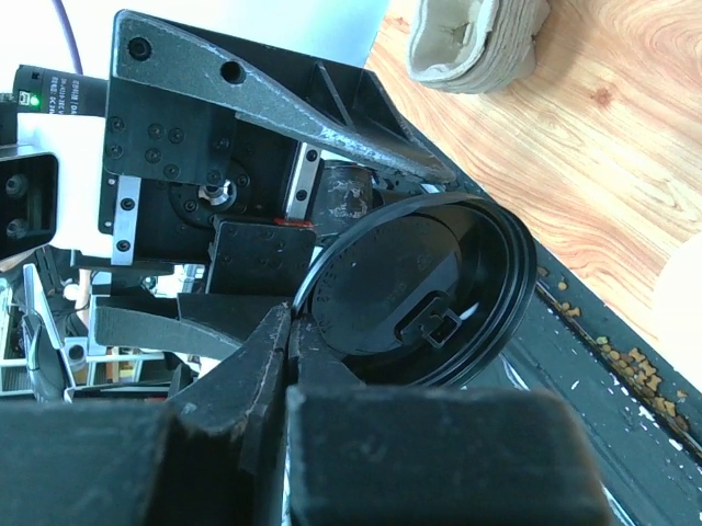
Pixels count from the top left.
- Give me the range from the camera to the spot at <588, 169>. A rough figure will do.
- 15 in
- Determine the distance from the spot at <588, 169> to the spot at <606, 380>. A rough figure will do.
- 6 in
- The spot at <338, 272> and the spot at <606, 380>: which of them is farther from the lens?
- the spot at <606, 380>
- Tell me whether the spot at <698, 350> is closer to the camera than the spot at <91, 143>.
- no
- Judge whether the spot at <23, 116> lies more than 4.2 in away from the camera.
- yes
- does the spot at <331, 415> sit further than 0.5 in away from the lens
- yes
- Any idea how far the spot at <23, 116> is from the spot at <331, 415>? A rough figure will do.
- 8 in
